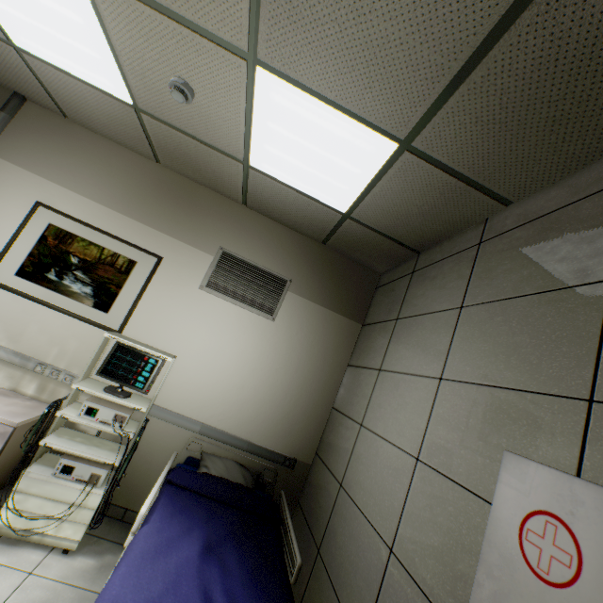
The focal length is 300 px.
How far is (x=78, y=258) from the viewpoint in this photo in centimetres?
299

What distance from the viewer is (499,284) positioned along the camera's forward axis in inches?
68.1

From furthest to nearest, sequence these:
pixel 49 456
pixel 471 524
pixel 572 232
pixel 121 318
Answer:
pixel 121 318
pixel 49 456
pixel 572 232
pixel 471 524

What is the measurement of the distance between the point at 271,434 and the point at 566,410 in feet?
8.47

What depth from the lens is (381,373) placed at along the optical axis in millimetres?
2590

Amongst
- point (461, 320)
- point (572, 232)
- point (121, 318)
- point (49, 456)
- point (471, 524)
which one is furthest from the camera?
point (121, 318)

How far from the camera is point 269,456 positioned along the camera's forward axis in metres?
3.05

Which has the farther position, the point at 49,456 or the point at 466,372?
the point at 49,456

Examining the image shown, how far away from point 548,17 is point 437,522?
212 cm

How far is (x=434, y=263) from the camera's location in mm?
2539

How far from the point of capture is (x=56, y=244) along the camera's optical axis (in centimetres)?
297

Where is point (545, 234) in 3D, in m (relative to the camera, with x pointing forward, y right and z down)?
(1.57, 1.28, -0.35)

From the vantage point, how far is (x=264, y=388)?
10.5 ft

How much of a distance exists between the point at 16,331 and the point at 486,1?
13.1 feet

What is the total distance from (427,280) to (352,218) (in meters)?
0.88

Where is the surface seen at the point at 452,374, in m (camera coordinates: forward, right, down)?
(1.77, 0.89, 0.43)

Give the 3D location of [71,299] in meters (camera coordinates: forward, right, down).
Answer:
(2.93, -2.24, -0.02)

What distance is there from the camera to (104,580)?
209cm

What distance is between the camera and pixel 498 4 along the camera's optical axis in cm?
110

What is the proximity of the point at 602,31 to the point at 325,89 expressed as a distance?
1.14m

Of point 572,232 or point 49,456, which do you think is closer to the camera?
point 572,232

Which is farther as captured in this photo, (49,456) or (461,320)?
(49,456)

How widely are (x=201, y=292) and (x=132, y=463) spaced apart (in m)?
1.74
